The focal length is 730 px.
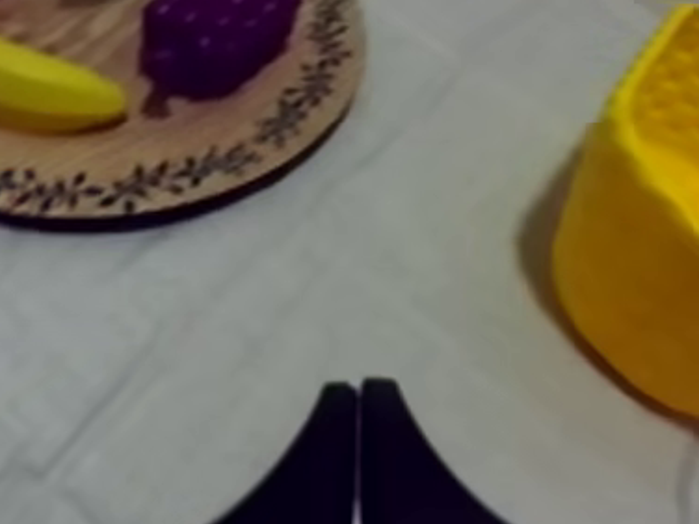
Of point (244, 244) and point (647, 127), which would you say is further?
point (647, 127)

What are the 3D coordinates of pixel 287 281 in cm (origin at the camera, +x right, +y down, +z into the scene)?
(-2.7, 0.8, 31.1)

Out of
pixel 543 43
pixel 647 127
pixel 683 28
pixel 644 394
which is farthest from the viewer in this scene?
pixel 543 43

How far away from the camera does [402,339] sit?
1.023 ft

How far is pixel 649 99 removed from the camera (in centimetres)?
40.9

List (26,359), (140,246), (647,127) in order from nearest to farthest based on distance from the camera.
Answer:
1. (26,359)
2. (140,246)
3. (647,127)

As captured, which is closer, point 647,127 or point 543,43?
point 647,127

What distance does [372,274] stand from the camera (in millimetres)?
327

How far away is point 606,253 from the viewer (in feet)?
0.964

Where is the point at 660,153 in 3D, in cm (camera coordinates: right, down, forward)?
(20.3, -7.0, 43.8)

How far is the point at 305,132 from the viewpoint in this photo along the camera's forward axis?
13.56 inches

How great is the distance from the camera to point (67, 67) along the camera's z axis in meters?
0.304

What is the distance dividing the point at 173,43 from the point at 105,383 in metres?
0.160

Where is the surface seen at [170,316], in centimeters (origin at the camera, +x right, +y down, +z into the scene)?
(-7.2, 2.2, 28.5)

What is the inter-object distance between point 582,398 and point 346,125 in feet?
0.599

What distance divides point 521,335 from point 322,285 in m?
0.097

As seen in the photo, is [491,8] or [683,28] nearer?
[683,28]

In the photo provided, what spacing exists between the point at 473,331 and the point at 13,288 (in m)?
0.201

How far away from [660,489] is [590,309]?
94 millimetres

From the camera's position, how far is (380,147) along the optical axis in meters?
0.373

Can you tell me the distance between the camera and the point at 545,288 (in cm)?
35.2

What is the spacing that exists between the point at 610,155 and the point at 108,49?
0.256 metres

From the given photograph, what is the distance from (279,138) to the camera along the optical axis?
33.8 centimetres
